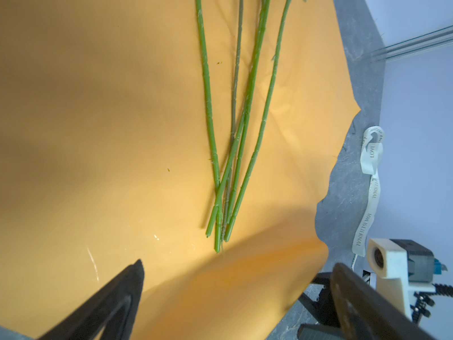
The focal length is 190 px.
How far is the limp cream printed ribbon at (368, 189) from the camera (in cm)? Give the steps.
Physical size ≈ 33.5 cm
Edges: (362, 256), (374, 126)
Size in pixels = sqrt((374 - 362)^2 + (256 - 126)^2) = 131 px
Distance = focal length * physical size / size in pixels = 190 * 33.5 / 131 = 48.6 cm
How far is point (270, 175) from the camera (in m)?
0.268
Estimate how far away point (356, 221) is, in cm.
52.3
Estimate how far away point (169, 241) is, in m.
0.180
